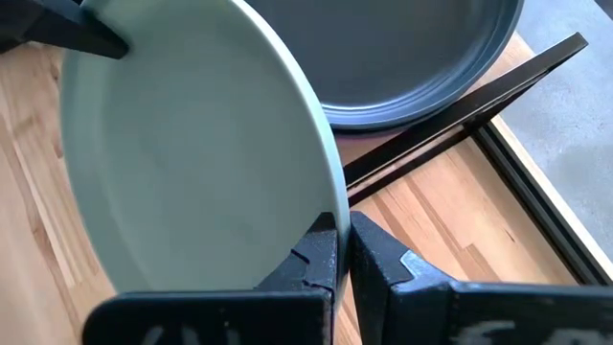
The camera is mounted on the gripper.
From the viewpoint of this photo, the spot at pixel column 34, row 46 is 42.1 cm away.
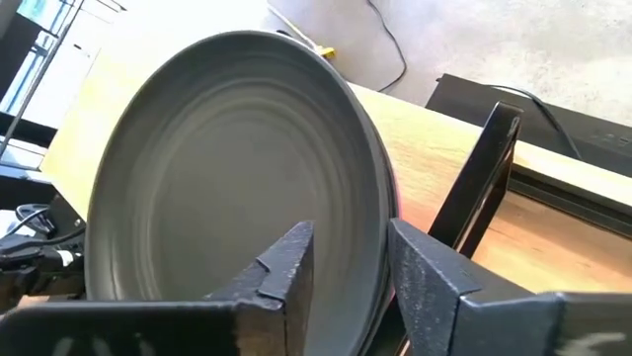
From the viewpoint of this photo, the spot at pixel column 602, row 338 is 3.6 cm away.
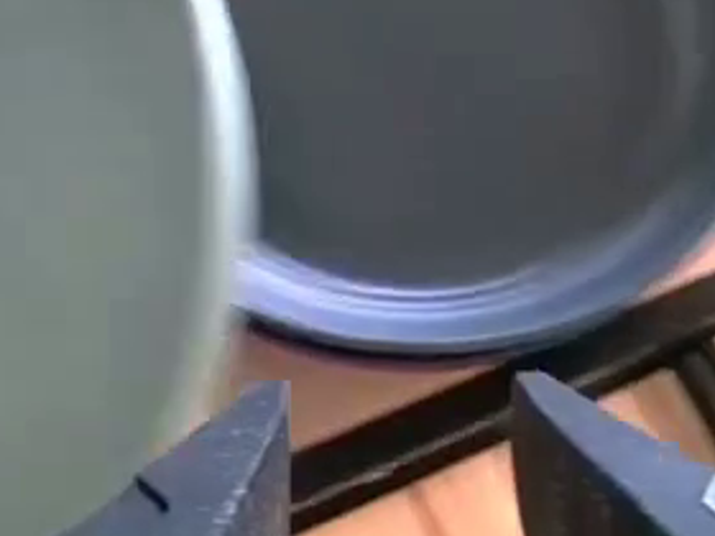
From the viewpoint of this photo, the spot at pixel column 149, row 320 is 14.7 cm away.
